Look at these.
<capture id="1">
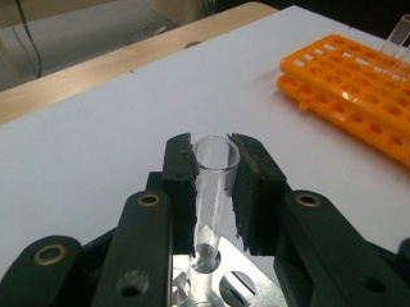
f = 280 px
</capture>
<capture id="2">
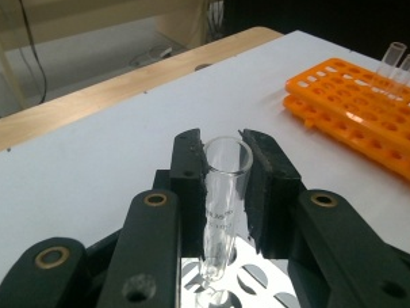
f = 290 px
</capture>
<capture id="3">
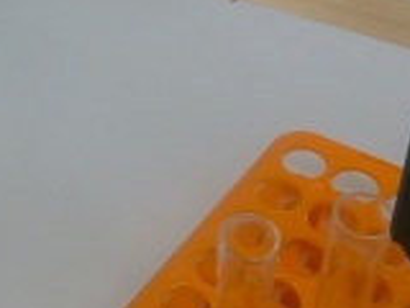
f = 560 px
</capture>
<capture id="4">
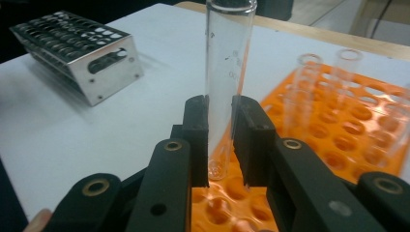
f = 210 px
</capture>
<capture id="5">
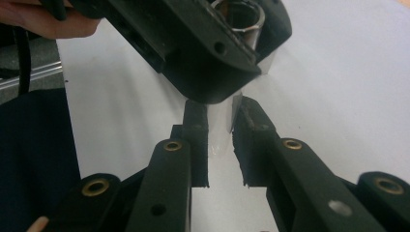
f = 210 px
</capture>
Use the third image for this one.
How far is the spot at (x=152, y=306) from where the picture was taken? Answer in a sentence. I'd estimate 202 mm.
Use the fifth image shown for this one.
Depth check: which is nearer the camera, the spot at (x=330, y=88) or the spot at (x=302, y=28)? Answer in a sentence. The spot at (x=330, y=88) is closer.
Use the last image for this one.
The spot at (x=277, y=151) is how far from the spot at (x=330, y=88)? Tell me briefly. About 213 mm.
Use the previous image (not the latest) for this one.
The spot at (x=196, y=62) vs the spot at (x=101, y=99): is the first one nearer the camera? No
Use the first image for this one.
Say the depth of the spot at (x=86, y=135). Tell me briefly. About 310 mm from the camera.
